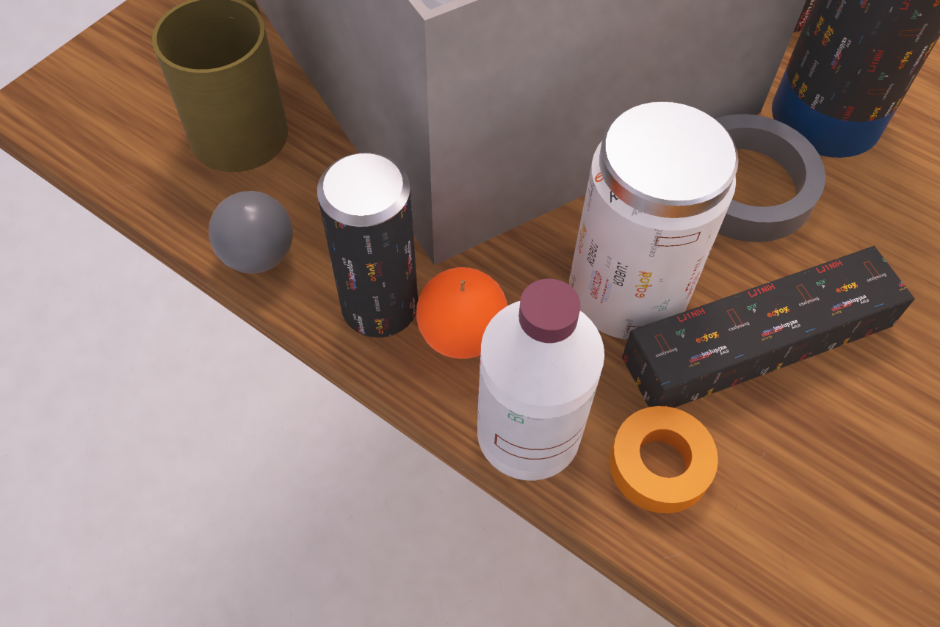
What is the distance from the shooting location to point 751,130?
68.7cm

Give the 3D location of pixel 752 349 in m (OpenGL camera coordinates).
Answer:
(0.178, -0.022, -0.568)

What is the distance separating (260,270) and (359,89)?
5.56 inches

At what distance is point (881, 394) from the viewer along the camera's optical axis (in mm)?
595

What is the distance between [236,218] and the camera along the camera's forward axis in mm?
595

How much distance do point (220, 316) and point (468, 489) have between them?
0.565 m

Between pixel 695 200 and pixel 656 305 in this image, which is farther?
pixel 656 305

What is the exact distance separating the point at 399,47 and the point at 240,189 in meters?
0.223

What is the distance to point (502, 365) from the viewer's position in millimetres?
470

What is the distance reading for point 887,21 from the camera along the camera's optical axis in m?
0.591

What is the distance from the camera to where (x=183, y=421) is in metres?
1.554

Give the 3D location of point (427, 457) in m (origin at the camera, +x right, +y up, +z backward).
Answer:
(-0.071, -0.244, -1.526)

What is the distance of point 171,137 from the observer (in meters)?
0.704

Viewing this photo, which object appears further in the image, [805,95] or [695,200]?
[805,95]

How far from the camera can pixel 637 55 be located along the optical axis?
1.888 feet

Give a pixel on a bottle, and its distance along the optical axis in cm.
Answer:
(537, 381), 46.3 cm

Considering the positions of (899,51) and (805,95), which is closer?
(899,51)

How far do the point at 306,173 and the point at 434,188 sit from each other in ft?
0.510

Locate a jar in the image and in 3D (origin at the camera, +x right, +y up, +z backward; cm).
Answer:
(651, 214), at (10.0, 5.5, -49.8)
